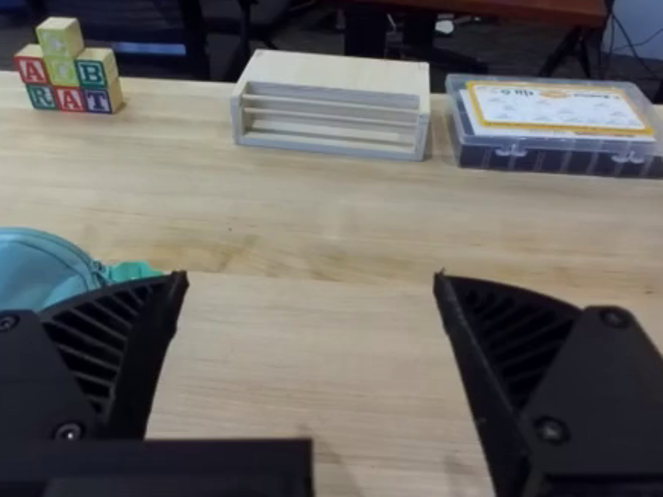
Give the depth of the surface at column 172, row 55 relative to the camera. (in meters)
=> 1.398
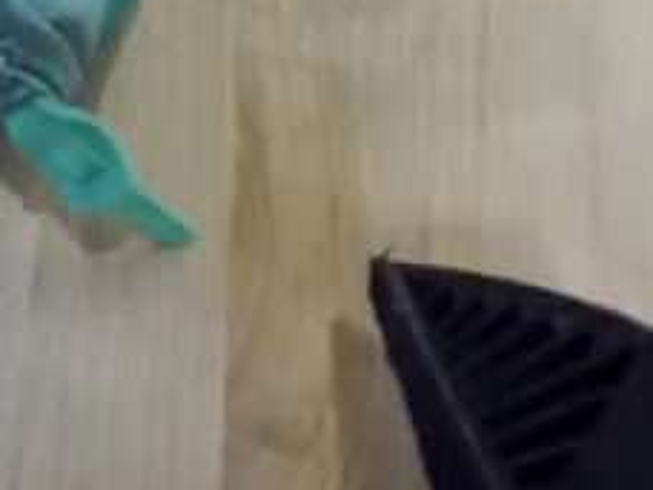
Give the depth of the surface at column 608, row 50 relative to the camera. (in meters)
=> 0.287
